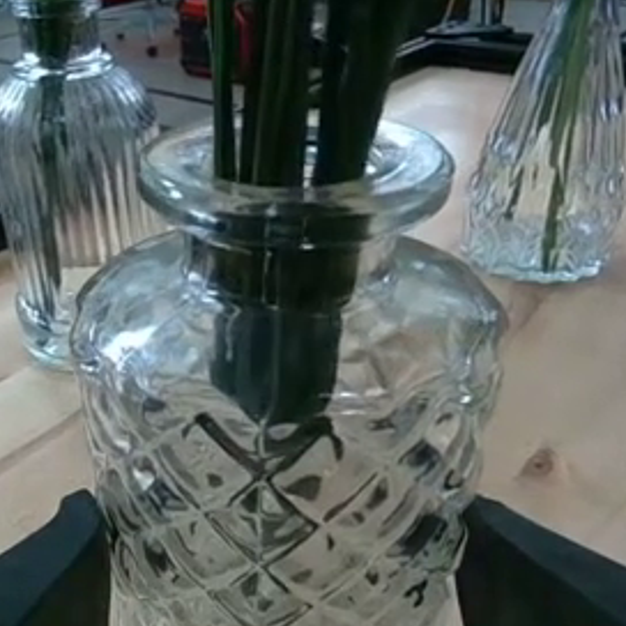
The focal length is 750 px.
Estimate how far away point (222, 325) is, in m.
0.085
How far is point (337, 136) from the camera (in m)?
0.077
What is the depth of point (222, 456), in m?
0.087
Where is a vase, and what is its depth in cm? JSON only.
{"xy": [286, 332], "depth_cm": 8.3}
